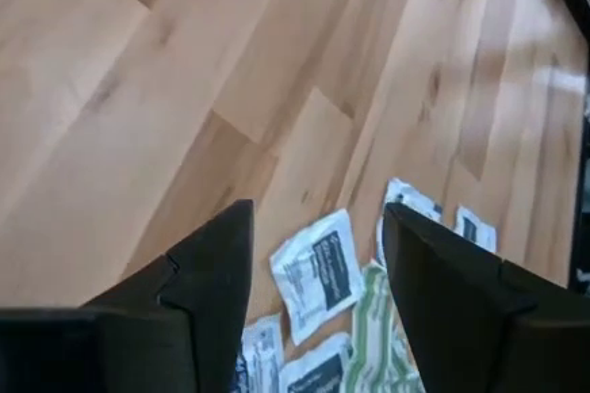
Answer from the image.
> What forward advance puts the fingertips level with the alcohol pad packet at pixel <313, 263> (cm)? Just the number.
9.3
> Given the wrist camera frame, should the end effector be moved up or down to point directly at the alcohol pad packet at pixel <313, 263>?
down
